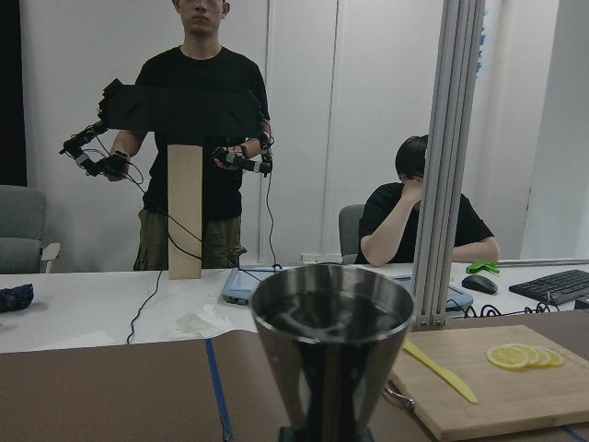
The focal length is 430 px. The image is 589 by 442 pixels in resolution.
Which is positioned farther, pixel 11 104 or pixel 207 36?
pixel 11 104

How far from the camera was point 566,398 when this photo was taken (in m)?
0.55

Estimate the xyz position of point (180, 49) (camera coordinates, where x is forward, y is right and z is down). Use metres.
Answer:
(1.601, -0.427, -0.652)

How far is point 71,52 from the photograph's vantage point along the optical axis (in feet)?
7.25

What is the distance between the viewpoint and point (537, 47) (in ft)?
7.65

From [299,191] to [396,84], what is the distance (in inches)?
36.88

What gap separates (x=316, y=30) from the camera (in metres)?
2.53

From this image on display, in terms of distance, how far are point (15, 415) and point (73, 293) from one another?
0.68 meters

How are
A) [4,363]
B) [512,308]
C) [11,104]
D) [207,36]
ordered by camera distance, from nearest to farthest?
[4,363] → [512,308] → [207,36] → [11,104]

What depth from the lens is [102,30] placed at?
7.316 ft

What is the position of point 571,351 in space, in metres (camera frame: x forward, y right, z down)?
(0.727, 0.473, 0.218)

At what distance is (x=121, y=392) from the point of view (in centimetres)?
53.8

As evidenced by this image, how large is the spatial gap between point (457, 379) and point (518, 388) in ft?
0.27

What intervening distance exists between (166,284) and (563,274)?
1.34m

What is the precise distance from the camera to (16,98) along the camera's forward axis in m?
2.13

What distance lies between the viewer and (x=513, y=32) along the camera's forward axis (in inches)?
97.24

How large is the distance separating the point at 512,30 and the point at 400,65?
2.135ft

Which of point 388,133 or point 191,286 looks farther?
point 388,133

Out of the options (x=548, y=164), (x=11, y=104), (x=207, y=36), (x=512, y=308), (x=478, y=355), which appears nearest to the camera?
(x=478, y=355)

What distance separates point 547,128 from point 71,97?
2.57m

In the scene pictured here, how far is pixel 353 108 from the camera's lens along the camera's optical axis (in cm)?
269.9

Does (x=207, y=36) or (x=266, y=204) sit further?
(x=266, y=204)

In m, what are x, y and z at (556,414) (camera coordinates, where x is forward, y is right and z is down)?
(0.517, 0.318, 0.233)
